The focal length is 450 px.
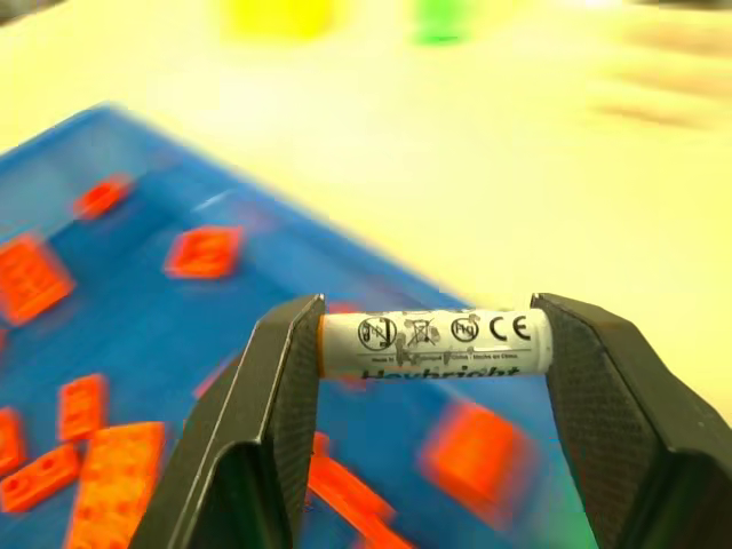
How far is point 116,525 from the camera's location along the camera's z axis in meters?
0.173

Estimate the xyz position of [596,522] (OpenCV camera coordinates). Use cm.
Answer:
(3.7, 3.9, 7.0)

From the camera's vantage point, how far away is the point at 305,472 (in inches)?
2.95

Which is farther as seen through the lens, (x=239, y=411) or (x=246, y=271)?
(x=246, y=271)

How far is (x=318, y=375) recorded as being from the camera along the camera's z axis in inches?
3.66

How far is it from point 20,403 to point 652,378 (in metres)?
0.262

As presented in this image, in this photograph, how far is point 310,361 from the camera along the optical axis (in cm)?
8.7

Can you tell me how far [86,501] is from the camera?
0.587ft

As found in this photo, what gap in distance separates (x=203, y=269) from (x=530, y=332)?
202 millimetres

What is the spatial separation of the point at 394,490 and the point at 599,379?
0.119 m

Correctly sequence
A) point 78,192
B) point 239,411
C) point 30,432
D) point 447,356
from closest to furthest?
1. point 239,411
2. point 447,356
3. point 30,432
4. point 78,192

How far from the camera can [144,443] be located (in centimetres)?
19.3

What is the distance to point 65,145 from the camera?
29.2 centimetres

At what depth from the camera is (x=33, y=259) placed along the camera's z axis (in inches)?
11.01

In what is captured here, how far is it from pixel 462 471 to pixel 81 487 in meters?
0.154

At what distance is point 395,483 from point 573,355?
4.39 inches

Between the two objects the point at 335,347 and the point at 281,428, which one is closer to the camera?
the point at 281,428

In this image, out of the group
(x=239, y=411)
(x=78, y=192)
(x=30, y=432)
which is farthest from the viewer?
(x=78, y=192)

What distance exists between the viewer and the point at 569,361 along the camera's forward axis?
82mm

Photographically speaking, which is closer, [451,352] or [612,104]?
[451,352]

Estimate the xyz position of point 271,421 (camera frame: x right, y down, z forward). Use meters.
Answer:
(-0.012, 0.020, 0.062)

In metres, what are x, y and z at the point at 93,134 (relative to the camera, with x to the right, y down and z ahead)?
(-0.180, -0.095, 0.302)
